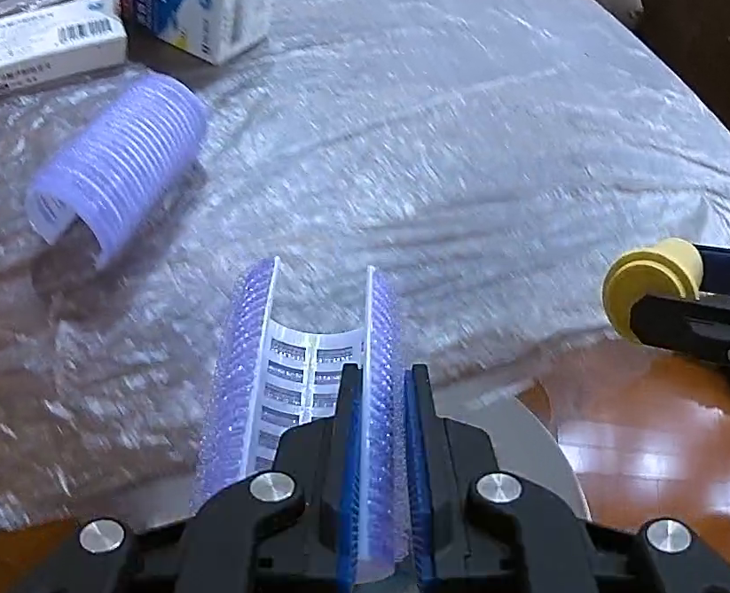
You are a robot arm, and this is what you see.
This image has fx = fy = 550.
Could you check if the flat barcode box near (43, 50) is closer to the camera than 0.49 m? yep
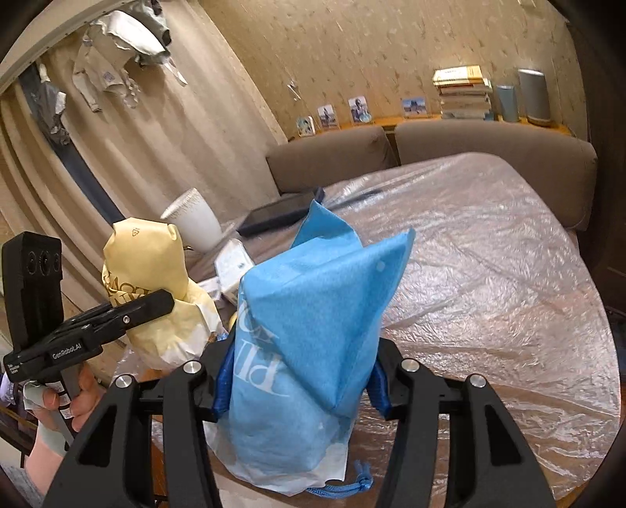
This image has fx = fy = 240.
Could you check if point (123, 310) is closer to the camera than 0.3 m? yep
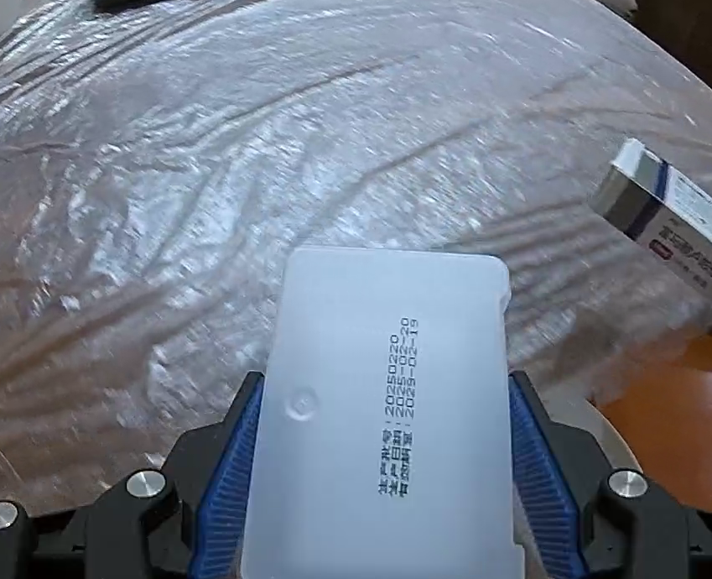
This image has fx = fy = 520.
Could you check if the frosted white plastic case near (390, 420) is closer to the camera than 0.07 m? nope
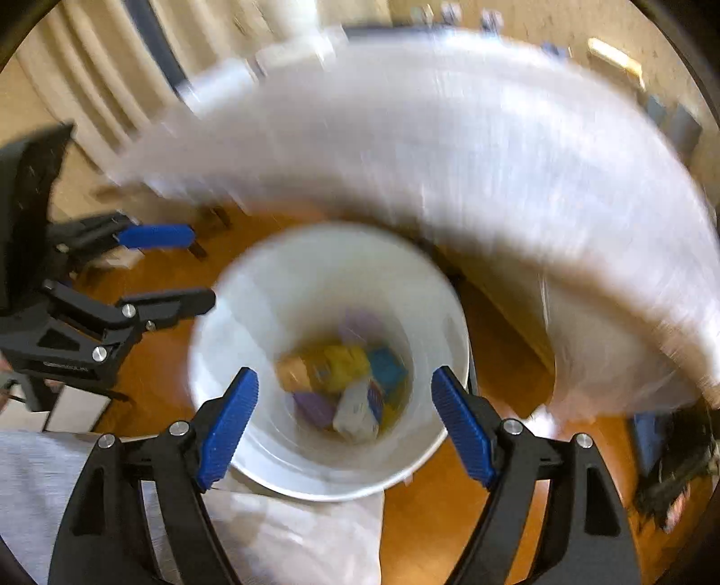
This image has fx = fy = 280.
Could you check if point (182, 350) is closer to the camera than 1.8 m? yep
